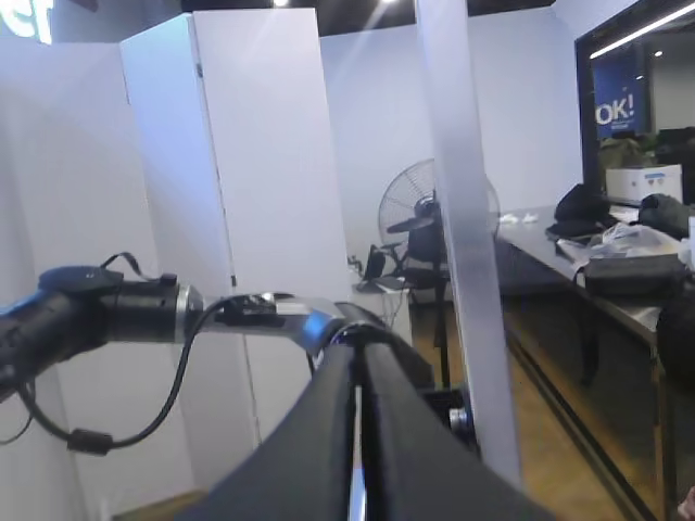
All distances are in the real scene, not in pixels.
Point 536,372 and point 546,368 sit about 7 centimeters from each other.
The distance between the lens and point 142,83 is 178 centimeters.
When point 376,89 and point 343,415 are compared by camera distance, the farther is point 376,89.
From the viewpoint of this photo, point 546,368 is 287 centimeters away.
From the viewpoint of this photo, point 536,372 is 284 centimeters away.
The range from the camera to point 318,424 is 8 centimeters.
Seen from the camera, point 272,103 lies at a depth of 170 centimeters.
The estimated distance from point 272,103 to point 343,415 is 169 centimeters.
